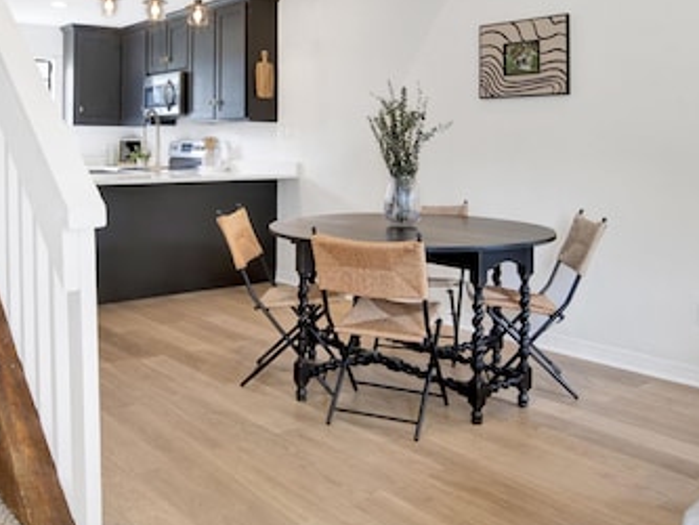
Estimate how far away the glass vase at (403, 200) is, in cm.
344.1
